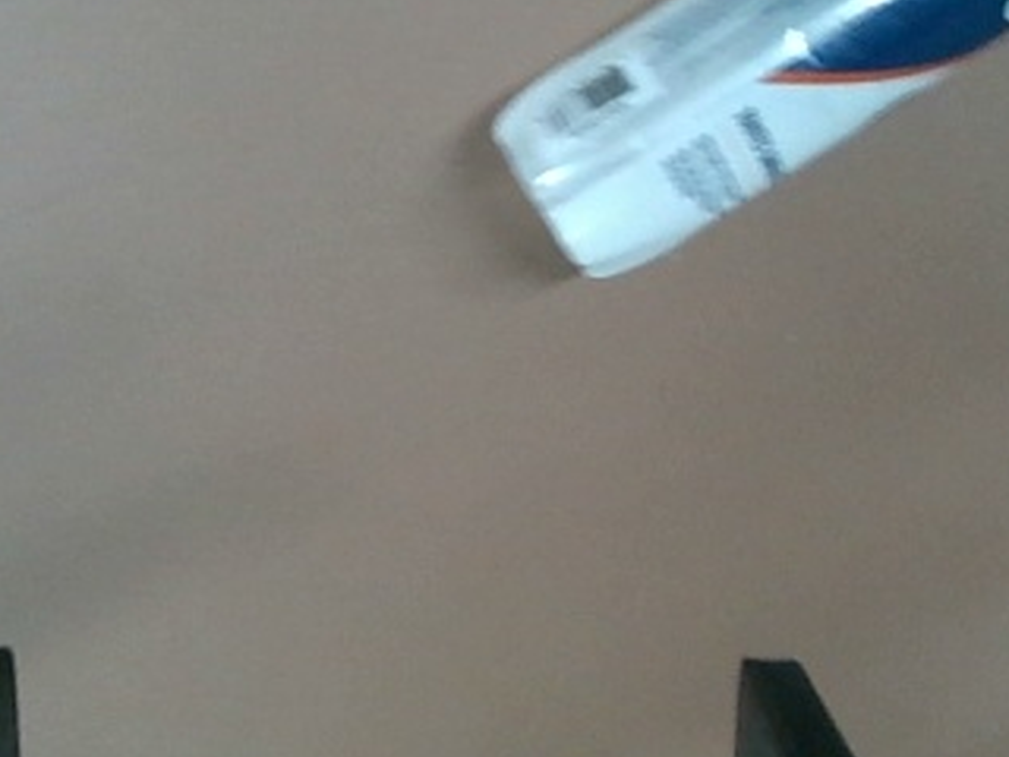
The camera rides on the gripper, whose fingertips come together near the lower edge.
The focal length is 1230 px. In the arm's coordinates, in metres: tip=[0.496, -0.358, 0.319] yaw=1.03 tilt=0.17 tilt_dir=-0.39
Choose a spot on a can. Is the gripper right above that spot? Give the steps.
Can: at (824, 29)
Going straight down, the gripper lands at: (405, 215)
Error right in the image ~ 0.137 m
Error up in the image ~ 0.073 m
Image right, in the arm's axes = (cos(yaw), sin(yaw)) = (cos(1.03), sin(1.03)) = (0.515, 0.857)
Image up, in the arm's axes = (-sin(yaw), cos(yaw)) = (-0.857, 0.515)
Move = error right * image right + error up * image up = 0.137 * (0.515, 0.857) + 0.073 * (-0.857, 0.515) = (0.008, 0.155) m
New position = tip + move = (0.496, -0.358) + (0.008, 0.155) = (0.504, -0.203) m
Length of the move = sqrt(0.008**2 + 0.155**2) = 0.155 m
Lined up (within 0.02 m)? 0.155 >= 0.02, so no
